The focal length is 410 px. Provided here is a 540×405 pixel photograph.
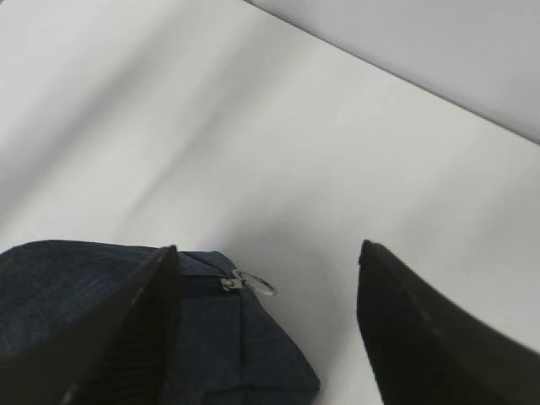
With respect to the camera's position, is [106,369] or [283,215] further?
[283,215]

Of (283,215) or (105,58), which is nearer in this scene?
(283,215)

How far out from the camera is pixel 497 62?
26.2 centimetres

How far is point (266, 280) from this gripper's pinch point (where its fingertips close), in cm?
21.0

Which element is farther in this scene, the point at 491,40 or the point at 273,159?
the point at 273,159

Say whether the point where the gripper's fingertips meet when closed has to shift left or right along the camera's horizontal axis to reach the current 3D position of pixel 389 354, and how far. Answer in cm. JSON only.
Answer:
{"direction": "right", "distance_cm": 2.8}

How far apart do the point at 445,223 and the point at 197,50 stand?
0.304 metres

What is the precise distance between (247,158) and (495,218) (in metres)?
0.201

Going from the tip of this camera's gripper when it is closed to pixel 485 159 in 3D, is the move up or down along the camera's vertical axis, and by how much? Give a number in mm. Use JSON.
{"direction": "up", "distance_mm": 45}

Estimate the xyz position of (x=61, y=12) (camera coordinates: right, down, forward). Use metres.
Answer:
(-0.286, -0.238, 0.567)

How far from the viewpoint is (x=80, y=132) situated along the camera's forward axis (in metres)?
0.468

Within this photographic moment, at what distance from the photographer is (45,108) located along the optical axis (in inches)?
19.91

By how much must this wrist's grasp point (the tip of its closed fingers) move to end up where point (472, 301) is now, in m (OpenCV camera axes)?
(0.129, 0.048, 0.146)

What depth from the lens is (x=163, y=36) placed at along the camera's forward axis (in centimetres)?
47.0

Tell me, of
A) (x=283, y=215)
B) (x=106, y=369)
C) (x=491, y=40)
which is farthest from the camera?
(x=283, y=215)

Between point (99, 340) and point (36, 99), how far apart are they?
0.534 m

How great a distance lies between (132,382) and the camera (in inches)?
3.20

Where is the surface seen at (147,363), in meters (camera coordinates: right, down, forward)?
(-0.027, 0.039, 0.091)

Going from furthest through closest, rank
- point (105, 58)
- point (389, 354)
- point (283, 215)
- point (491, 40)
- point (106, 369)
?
point (105, 58) > point (283, 215) > point (491, 40) > point (389, 354) > point (106, 369)

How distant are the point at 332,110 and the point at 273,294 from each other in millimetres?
160

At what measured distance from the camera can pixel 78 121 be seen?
1.562 feet

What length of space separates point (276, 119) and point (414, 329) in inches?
12.12

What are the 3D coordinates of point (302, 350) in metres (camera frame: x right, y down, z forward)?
(0.022, 0.117, 0.298)

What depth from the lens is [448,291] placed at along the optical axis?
27.4cm

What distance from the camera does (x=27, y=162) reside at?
0.484 meters

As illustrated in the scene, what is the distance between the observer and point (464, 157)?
11.77 inches

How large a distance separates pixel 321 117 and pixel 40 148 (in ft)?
1.104
